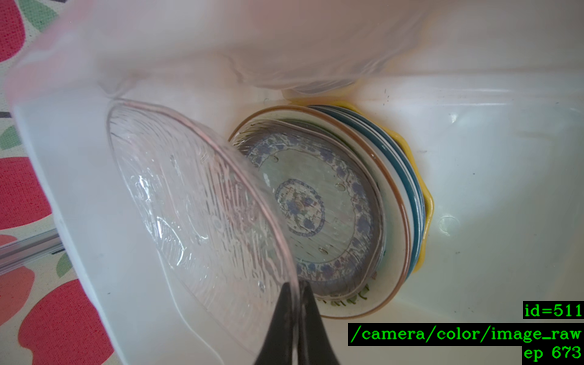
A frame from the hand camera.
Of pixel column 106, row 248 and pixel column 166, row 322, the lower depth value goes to pixel column 106, row 248.
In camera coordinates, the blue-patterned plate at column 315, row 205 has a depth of 0.18 m.
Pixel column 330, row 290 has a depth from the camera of 0.19 m.
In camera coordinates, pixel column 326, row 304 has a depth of 0.19 m.
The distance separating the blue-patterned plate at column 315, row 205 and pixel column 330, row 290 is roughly 0.08 m.
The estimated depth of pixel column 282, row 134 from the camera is 0.16 m.
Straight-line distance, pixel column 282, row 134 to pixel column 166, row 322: 0.20 m.
